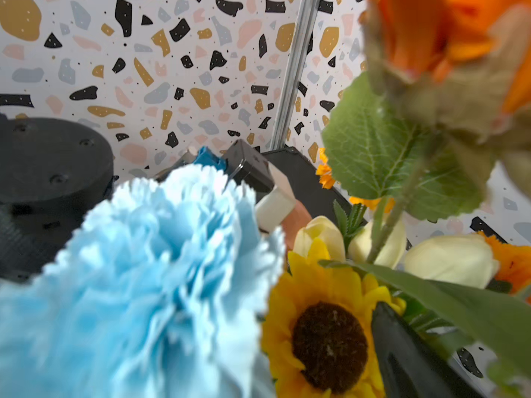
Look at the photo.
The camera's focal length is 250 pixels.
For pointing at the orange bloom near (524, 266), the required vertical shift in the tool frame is down.
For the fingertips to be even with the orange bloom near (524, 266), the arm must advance 7 centimeters.
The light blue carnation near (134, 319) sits 6 centimeters from the gripper's fingertips.
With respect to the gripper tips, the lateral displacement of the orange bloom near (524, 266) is 18 centimeters right.
